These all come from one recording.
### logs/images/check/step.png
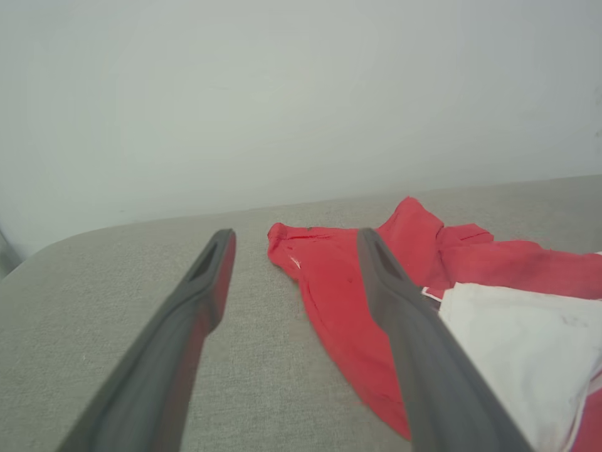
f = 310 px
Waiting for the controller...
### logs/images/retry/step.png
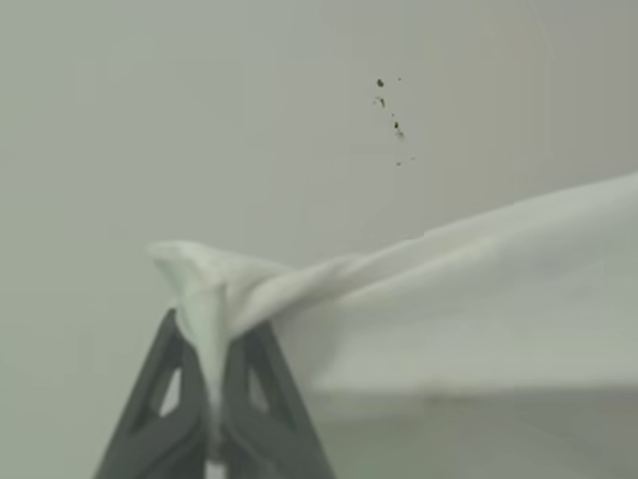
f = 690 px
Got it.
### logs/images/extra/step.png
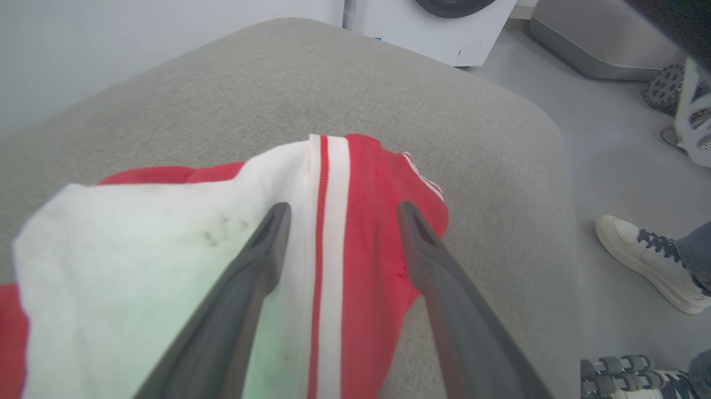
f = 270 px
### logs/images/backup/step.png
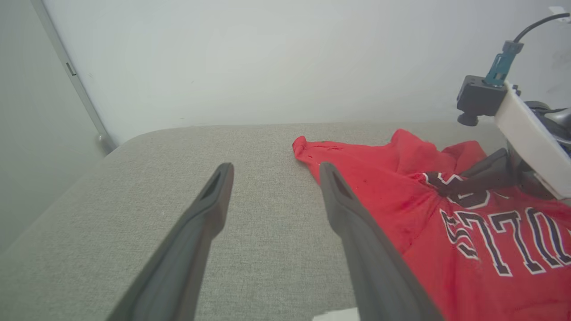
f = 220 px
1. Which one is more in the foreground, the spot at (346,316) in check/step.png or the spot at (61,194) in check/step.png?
Of the spot at (346,316) in check/step.png and the spot at (61,194) in check/step.png, the shallower in depth is the spot at (346,316) in check/step.png.
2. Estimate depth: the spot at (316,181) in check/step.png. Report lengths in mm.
From the lens, the spot at (316,181) in check/step.png is about 659 mm away.
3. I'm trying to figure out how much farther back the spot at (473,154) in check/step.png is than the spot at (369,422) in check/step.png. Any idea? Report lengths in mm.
Along the optical axis, the spot at (473,154) in check/step.png is offset behind the spot at (369,422) in check/step.png by 460 mm.
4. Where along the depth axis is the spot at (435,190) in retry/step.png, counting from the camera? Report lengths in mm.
The scene depth at the spot at (435,190) in retry/step.png is 411 mm.
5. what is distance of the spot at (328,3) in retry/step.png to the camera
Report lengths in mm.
Looking through the camera, the spot at (328,3) in retry/step.png is about 412 mm away.
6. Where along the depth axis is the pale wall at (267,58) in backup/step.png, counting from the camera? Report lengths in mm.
The pale wall at (267,58) in backup/step.png lies at roughly 568 mm from the camera.
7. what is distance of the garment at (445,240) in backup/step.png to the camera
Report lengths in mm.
The range from the camera to the garment at (445,240) in backup/step.png is 201 mm.
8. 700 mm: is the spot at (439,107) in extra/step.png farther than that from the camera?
No
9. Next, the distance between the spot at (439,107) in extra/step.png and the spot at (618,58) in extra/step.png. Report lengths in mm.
The vector from the spot at (439,107) in extra/step.png to the spot at (618,58) in extra/step.png has a length of 1351 mm.
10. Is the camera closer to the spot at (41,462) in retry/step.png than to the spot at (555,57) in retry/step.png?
Yes
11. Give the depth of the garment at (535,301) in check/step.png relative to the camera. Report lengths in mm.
From the lens, the garment at (535,301) in check/step.png is about 228 mm away.
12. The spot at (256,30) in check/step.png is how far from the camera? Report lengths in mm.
The distance between the lens and the spot at (256,30) in check/step.png is 514 mm.
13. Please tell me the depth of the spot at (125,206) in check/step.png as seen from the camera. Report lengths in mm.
In camera coordinates, the spot at (125,206) in check/step.png has a depth of 657 mm.
